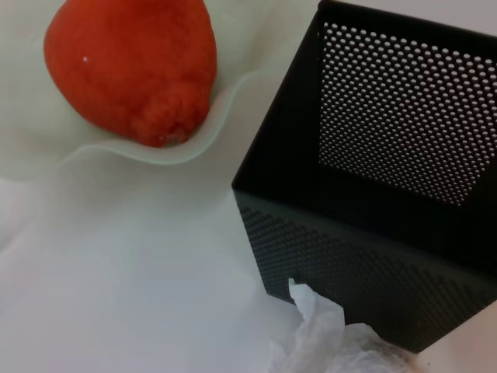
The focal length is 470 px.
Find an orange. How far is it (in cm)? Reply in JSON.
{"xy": [133, 65], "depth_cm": 22.3}
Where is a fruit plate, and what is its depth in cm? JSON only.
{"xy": [167, 155], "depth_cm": 19.9}
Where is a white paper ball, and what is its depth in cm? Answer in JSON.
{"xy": [322, 342], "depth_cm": 18.8}
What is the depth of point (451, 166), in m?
0.194
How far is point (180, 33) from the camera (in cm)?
23.1
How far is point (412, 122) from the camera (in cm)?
17.9
